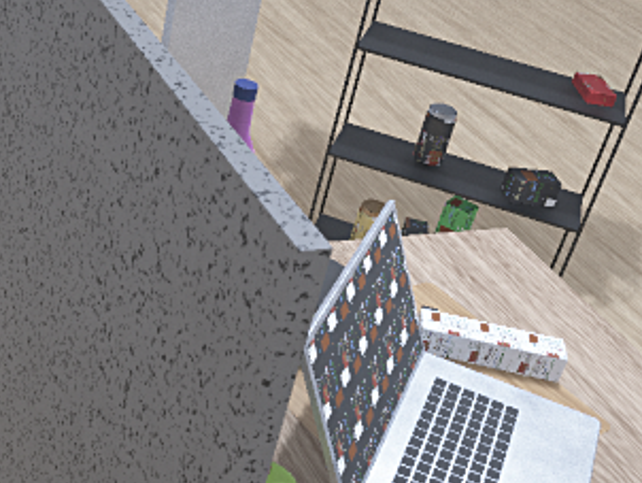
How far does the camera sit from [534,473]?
4.300 feet

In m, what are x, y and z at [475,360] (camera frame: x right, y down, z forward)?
(0.206, 0.161, 1.491)

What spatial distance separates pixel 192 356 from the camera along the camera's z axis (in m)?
0.695

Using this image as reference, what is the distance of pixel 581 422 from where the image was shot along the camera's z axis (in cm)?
141.9

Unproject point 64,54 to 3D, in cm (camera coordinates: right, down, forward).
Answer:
(-21.1, -15.4, 88.4)

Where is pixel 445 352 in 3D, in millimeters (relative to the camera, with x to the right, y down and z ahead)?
(166, 149, 1486)

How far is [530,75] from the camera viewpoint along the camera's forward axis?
9.154 feet

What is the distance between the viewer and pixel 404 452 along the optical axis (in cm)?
128.4

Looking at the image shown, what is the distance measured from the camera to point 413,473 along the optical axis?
1258 millimetres

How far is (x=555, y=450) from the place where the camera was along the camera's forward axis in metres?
1.358

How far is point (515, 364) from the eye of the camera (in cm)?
149.1

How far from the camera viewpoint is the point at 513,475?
4.258 feet
